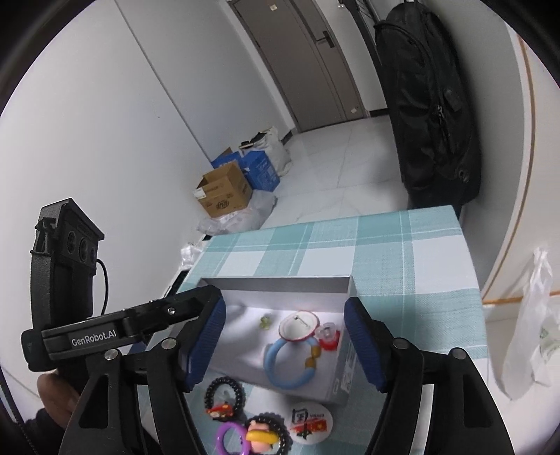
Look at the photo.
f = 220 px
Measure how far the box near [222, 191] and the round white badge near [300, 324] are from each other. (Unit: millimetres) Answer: 1036 millimeters.
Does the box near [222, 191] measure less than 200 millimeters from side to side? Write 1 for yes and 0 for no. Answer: 0
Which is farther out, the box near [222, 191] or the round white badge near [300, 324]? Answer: The box.
